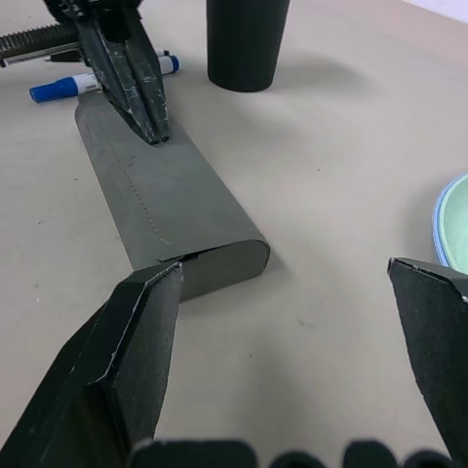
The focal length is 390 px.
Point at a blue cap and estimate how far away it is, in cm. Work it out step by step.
Location: (64, 88)
Edges: (31, 94), (76, 85)
Span in the image = √((76 - 31)² + (94 - 85)²) = 46 px
True span ≈ 3.1 cm
Distance from the camera = focal length · true span / span in the image = 390 · 3.1 / 46 = 26.3 cm
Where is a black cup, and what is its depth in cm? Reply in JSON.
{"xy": [244, 28], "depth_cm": 27.6}
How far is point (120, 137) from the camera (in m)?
0.199
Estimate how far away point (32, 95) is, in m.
0.263
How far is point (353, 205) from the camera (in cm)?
22.2
